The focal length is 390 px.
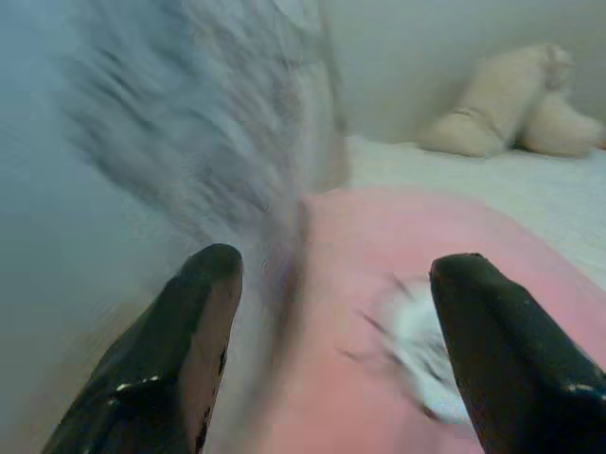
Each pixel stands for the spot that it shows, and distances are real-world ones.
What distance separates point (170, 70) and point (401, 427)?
16.7cm

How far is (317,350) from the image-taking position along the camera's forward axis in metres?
0.205

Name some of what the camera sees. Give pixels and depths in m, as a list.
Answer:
- pillow [398, 283]: 0.235 m

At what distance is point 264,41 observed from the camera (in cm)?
28.5

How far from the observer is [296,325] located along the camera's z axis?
0.757 feet

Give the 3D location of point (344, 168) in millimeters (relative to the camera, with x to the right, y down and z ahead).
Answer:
(88, -141, 918)

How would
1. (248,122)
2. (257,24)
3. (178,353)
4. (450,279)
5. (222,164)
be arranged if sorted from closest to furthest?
1. (178,353)
2. (450,279)
3. (222,164)
4. (248,122)
5. (257,24)

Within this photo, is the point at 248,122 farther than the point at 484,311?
Yes

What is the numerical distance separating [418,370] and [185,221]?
0.130 metres

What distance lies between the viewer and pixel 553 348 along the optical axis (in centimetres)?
6.1

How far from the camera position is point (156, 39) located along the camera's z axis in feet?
0.394

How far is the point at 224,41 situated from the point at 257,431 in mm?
184

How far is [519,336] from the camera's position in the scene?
2.53 inches

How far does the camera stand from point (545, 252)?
0.306 meters

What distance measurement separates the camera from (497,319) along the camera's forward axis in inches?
2.73

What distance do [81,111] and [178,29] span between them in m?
0.060

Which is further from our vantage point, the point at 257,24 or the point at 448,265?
the point at 257,24

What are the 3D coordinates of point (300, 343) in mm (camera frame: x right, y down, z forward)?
(-4, 65, 216)
